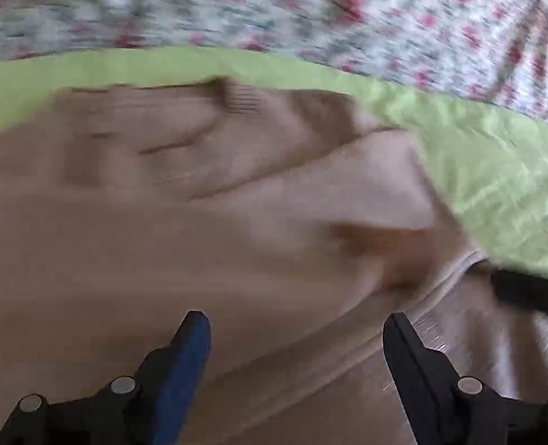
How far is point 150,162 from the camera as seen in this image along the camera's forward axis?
0.714 ft

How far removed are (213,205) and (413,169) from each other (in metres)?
0.187

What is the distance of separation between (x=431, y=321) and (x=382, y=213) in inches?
3.65

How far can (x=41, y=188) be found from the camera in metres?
0.183

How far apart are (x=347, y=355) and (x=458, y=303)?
107 mm

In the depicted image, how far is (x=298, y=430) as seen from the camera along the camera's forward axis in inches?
5.52

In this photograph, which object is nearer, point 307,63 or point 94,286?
point 94,286

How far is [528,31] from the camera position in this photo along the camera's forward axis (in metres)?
0.457

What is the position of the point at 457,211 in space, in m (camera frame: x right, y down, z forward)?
(0.178, -0.011, 0.300)

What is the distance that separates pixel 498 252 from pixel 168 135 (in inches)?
12.11

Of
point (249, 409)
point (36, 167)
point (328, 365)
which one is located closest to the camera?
point (249, 409)

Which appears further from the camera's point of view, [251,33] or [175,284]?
[251,33]

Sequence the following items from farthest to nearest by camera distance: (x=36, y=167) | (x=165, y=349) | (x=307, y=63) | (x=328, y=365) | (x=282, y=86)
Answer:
1. (x=307, y=63)
2. (x=282, y=86)
3. (x=36, y=167)
4. (x=328, y=365)
5. (x=165, y=349)

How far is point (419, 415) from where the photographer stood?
0.237 feet

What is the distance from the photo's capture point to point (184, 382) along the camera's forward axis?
0.088 metres

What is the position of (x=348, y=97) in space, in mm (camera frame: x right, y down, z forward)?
(66, -113, 291)

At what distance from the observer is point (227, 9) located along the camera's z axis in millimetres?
315

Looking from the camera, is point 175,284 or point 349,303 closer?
point 175,284

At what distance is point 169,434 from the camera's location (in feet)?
0.228

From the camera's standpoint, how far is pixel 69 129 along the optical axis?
212mm

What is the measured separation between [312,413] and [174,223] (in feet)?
0.427

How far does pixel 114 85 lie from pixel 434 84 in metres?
0.453

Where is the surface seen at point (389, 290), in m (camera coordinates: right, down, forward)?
(0.076, 0.045, 0.215)
